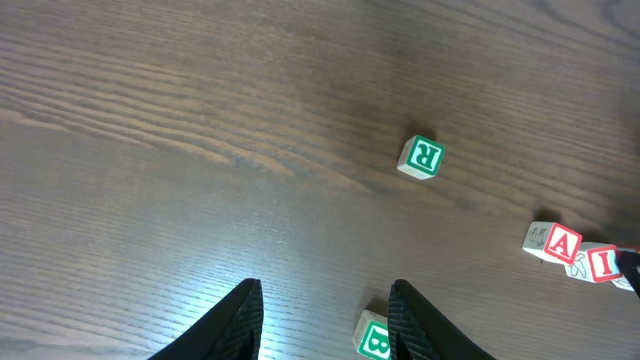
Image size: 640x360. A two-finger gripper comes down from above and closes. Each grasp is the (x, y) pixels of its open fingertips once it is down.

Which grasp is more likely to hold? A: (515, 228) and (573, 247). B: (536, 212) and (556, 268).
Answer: B

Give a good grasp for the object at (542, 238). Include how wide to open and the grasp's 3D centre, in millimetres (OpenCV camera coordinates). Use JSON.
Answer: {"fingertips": [[546, 203], [546, 280]], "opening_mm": 74, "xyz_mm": [218, 60, 314]}

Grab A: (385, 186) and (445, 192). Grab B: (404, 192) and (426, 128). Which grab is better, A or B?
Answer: B

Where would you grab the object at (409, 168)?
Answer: [[391, 149], [440, 170]]

